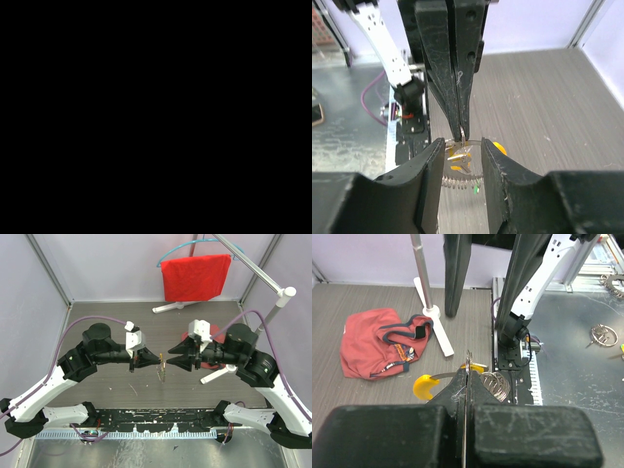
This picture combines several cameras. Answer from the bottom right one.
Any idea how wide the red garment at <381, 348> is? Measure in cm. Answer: 25.9 cm
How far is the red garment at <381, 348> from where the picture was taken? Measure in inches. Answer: 22.1 in
